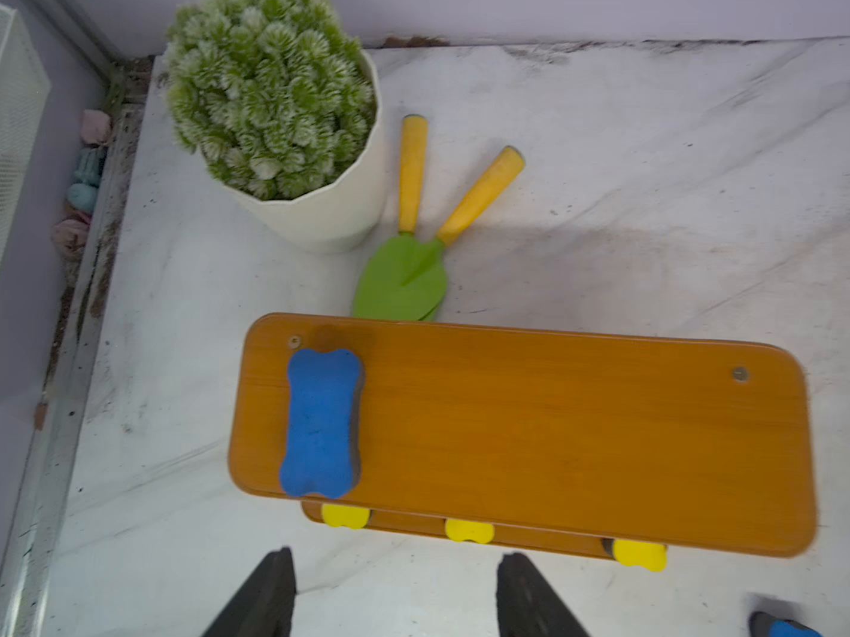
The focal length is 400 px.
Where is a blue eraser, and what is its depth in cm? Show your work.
Location: (321, 463)
Endpoints: (288, 421), (357, 424)
Apparent size = √((357 − 288)² + (424 − 421)²) = 69 px
Actual size ≈ 3.5 cm
Depth = focal length × actual size ÷ apparent size = 400 × 3.5 ÷ 69 = 20.3 cm
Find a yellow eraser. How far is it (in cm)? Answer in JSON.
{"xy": [357, 520], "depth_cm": 32.2}
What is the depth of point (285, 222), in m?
0.307
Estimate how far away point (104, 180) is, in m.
0.466
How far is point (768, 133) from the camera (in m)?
0.376
